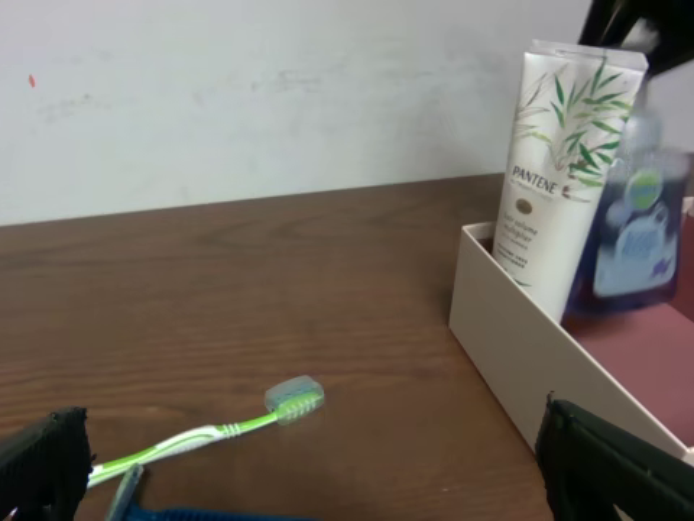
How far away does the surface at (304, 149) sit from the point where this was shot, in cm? Approx. 59.9 centimetres
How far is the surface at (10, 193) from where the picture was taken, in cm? Approx. 53.9 centimetres
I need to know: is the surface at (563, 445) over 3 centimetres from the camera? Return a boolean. True
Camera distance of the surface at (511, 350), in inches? Approx. 11.8 inches
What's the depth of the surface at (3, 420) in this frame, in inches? Approx. 11.9 inches
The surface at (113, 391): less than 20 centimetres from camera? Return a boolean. False
